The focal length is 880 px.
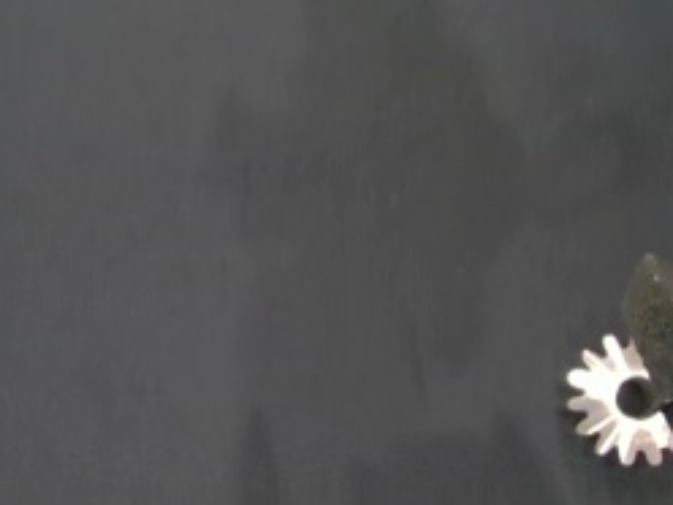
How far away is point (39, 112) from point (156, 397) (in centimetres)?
15.2

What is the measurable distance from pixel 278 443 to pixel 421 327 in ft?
0.26

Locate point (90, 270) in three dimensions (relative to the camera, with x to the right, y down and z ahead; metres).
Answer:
(-0.116, 0.008, 0.405)

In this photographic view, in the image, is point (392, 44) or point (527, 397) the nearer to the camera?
point (527, 397)

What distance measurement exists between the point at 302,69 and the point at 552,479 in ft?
0.69

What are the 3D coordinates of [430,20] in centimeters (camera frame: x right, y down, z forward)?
(4.0, -10.3, 40.9)

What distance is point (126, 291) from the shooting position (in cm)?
40.1

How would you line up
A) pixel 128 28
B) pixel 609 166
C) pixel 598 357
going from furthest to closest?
pixel 128 28 → pixel 609 166 → pixel 598 357

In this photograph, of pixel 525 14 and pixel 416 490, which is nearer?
pixel 416 490

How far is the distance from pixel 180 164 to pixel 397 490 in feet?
0.58

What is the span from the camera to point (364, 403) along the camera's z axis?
15.02 inches

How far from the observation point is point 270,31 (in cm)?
41.7

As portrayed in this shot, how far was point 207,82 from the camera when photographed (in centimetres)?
41.5

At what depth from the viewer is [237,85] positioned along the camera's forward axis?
41.3cm

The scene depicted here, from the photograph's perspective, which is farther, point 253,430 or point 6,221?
point 6,221

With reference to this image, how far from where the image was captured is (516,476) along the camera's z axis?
1.214 feet

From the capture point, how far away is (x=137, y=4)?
0.43m

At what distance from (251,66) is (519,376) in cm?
18.4

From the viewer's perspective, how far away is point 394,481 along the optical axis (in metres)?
0.38

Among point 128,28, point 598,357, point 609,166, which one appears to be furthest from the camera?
point 128,28

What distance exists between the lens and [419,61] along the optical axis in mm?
406

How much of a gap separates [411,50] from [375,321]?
0.403ft

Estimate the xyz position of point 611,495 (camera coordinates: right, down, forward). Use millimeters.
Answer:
(109, 98, 365)
